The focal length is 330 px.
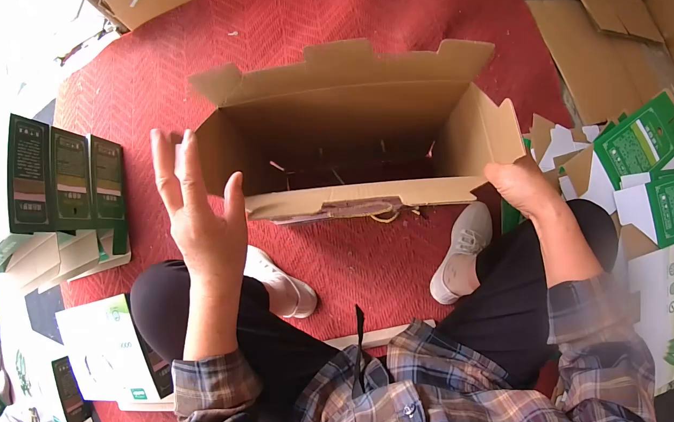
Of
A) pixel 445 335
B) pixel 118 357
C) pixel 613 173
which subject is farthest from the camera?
pixel 118 357

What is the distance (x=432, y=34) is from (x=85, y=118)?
3.668 ft

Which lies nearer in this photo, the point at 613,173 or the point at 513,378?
the point at 513,378

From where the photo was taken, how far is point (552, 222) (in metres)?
0.294

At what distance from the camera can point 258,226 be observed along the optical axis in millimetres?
764

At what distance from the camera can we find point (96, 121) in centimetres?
84.8

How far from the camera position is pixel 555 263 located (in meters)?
0.297

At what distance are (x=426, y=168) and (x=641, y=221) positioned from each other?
510 mm

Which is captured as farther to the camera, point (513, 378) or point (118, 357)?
point (118, 357)

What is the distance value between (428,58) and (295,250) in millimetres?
533

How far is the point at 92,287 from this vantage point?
0.803m

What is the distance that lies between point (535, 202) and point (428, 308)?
1.545 ft

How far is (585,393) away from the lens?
7.93 inches

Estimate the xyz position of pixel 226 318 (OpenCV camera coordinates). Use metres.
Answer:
(-0.110, 0.103, 0.300)

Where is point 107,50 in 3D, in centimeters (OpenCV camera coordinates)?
(-79.6, -57.2, 83.6)

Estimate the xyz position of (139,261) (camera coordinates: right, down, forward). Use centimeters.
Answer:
(-54.2, 12.6, 78.1)

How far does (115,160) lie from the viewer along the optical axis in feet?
2.567

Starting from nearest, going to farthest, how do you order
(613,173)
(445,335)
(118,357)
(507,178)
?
(507,178)
(445,335)
(613,173)
(118,357)

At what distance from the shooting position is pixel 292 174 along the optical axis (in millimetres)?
773

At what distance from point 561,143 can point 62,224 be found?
1151 mm

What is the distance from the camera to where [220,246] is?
0.911 ft

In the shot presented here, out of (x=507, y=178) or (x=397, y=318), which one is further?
(x=397, y=318)

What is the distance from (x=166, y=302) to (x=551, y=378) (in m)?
0.539
